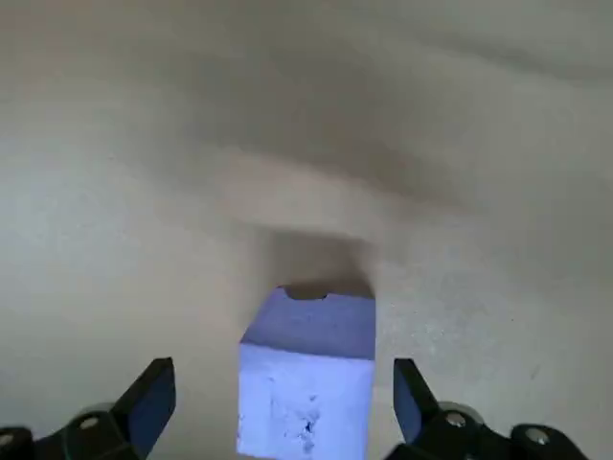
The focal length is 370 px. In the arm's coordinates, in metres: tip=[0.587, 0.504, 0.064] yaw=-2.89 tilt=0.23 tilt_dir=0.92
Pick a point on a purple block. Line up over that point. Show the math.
Purple block: pixel (307, 392)
Going straight down, the gripper lands at: (287, 361)
Offset right in the image ≈ 0.011 m
Offset up in the image ≈ -0.006 m
Image right, in the arm's axes = (cos(yaw), sin(yaw)) = (cos(-2.89), sin(-2.89)) = (-0.969, -0.249)
Image up, in the arm's axes = (-sin(yaw), cos(yaw)) = (0.249, -0.969)
Move = offset right · image right + offset up · image up = 0.011 · (-0.969, -0.249) + (-0.006) · (0.249, -0.969) = (-0.012, 0.003) m
Goal = tip + move = (0.587, 0.504) + (-0.012, 0.003) = (0.575, 0.507) m
Length of the move = √((-0.012)² + 0.003²) = 0.012 m
Lined up to begin with (within 0.02 m)? 0.012 < 0.02, so yes
